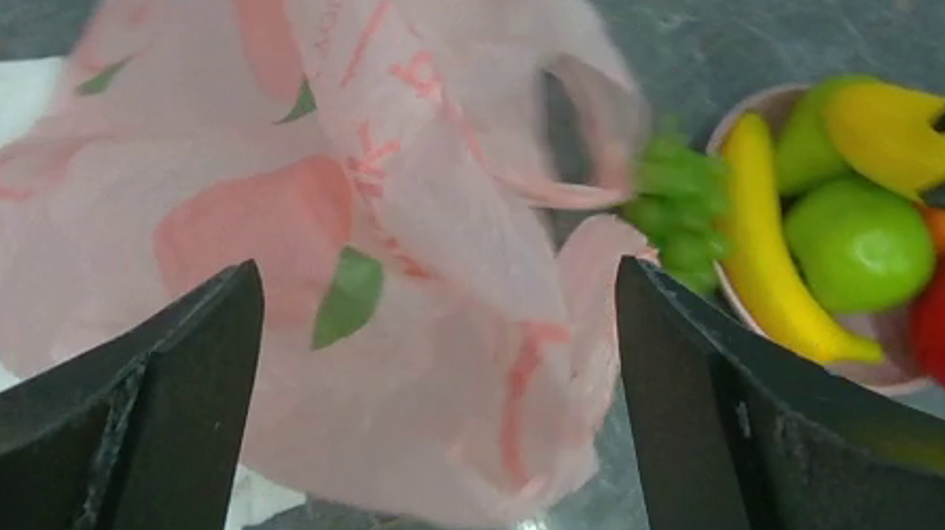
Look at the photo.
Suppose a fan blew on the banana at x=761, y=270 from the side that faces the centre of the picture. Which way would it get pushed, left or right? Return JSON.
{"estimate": "right"}
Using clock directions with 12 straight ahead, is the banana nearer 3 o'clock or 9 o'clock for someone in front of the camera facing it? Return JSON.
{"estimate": "9 o'clock"}
